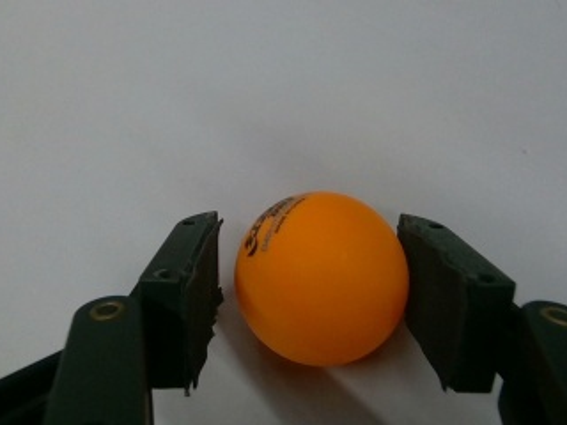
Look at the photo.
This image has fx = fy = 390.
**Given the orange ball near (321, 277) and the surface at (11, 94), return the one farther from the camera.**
the surface at (11, 94)

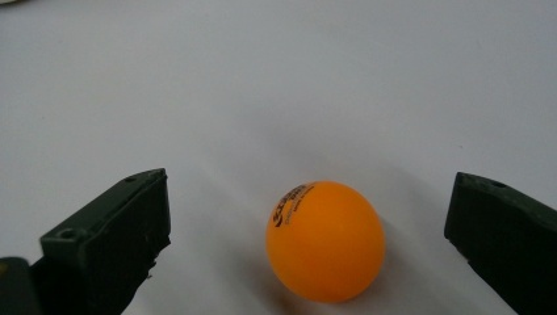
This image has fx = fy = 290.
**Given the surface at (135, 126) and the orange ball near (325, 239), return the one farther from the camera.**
the surface at (135, 126)

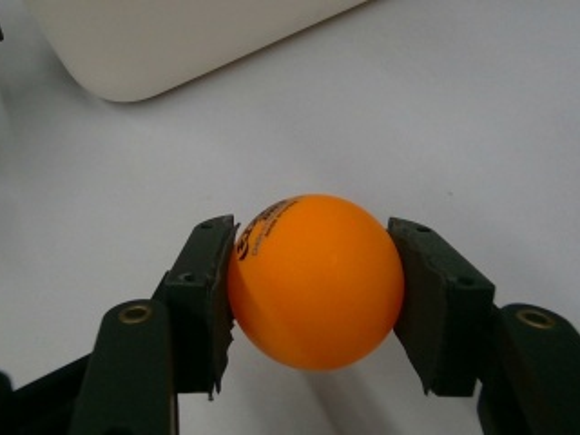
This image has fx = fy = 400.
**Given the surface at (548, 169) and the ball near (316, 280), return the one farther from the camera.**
the surface at (548, 169)

